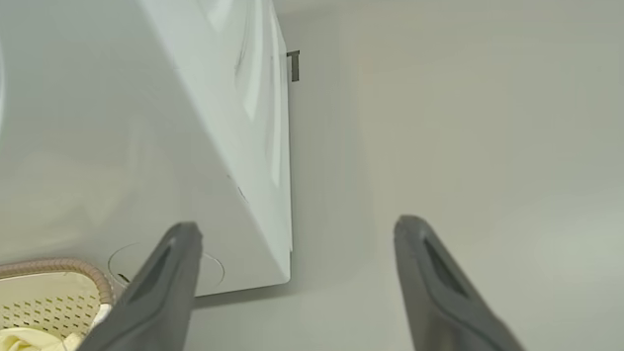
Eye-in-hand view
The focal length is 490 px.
Q: Between the washer at pixel (x=113, y=13) and point (x=437, y=64), how much farther out is the latter (cm)? Tell me briefly.
A: Approximately 46.0 cm.
Q: i need the depth for point (x=273, y=83)
Measure in cm. Tell me briefly.
A: 64.7 cm.
Q: How far back from point (x=238, y=143) is point (x=384, y=224) along the optical axis (cm)? Tell me briefly.
A: 15.3 cm farther.
Q: Distance of point (x=177, y=183) from the lens (cm)? Tell me briefly.
A: It's roughly 38.1 cm from the lens.
Q: Let me know the depth of point (x=536, y=152). Measure in cm. Tell me briefly.
A: Roughly 58.5 cm from the viewpoint.
